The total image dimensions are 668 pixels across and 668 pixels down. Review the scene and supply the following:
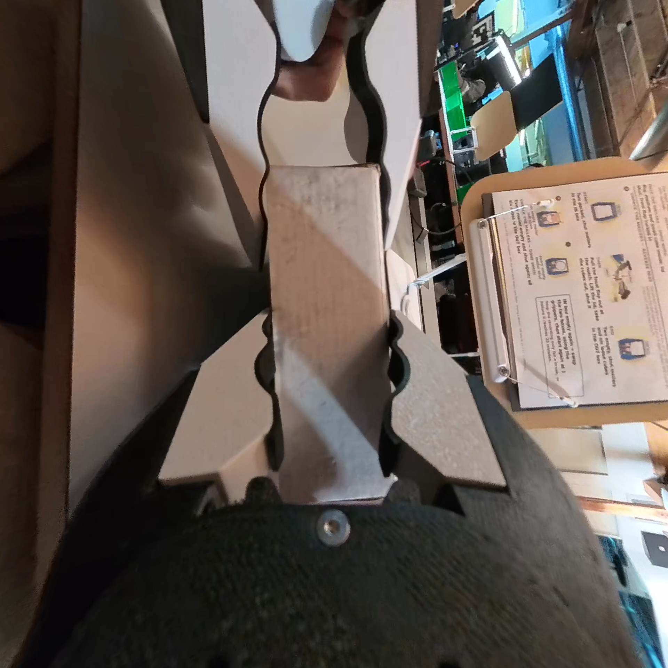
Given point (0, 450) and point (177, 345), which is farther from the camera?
point (177, 345)

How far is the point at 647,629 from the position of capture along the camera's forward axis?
4.49m

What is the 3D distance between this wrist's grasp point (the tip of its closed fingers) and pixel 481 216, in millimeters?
334

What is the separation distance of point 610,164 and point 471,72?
97.92 inches

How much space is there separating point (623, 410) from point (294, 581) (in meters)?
0.46

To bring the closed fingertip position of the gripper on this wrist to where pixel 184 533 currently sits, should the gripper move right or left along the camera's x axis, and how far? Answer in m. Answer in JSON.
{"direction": "left", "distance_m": 0.026}

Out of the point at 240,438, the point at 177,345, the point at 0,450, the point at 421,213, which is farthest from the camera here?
the point at 421,213

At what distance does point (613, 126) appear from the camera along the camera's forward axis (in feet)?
16.07

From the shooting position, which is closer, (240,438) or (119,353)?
(240,438)

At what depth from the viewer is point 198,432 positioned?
0.233ft

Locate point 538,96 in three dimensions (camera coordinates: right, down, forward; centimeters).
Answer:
(112.2, -130.6, 154.1)

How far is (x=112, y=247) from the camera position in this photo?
0.13 meters

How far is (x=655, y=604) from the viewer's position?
14.476ft

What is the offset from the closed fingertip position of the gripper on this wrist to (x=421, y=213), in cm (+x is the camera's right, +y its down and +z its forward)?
(23.5, -30.9, 60.0)

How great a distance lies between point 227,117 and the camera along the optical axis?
0.11m

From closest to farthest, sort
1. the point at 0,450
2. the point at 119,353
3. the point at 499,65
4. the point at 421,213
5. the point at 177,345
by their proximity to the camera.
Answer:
1. the point at 0,450
2. the point at 119,353
3. the point at 177,345
4. the point at 421,213
5. the point at 499,65

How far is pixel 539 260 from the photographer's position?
0.36 meters

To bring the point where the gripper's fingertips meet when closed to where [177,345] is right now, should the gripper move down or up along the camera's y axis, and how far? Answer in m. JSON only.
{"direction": "down", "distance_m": 0.020}

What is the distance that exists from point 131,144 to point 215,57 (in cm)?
7.2

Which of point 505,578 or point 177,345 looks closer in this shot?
point 505,578

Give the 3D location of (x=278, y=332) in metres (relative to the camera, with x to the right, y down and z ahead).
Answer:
(-0.024, -0.001, 0.123)

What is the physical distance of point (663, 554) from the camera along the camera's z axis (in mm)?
4474

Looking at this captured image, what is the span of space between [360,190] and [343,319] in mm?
60

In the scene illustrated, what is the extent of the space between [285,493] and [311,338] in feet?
0.23

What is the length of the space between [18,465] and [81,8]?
198 millimetres

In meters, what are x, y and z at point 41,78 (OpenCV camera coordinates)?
(-0.128, -0.112, 0.123)

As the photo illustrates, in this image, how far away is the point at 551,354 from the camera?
0.35 metres
